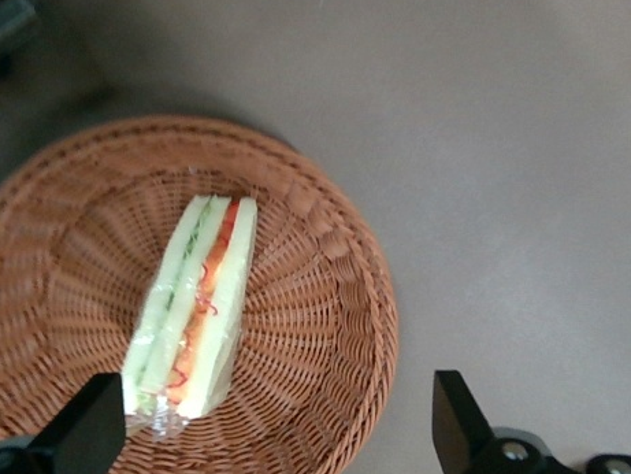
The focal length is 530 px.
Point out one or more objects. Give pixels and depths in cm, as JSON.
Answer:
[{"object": "small triangular white-bread sandwich", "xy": [195, 310], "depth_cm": 31.5}]

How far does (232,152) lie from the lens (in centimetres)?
35.8

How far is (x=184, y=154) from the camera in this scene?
1.201 ft

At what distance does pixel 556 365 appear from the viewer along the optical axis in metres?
0.416

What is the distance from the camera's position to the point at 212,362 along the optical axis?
30.0cm

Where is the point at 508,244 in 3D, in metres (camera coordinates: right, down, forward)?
(0.149, 0.006, 0.400)

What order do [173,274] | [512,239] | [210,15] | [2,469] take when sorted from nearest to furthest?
1. [2,469]
2. [173,274]
3. [210,15]
4. [512,239]

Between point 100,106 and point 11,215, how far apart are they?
96 millimetres

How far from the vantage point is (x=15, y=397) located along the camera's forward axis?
388mm

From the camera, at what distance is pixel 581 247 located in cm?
39.9

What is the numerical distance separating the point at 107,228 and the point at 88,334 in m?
0.081

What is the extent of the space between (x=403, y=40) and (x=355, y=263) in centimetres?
16.5

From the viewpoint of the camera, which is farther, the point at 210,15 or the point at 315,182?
the point at 210,15

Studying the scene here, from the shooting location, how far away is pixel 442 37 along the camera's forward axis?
0.374 metres

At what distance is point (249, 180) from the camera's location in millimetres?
378

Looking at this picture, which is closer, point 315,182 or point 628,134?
point 315,182

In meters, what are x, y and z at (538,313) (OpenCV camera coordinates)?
(0.176, 0.060, 0.409)

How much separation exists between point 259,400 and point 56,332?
0.157m
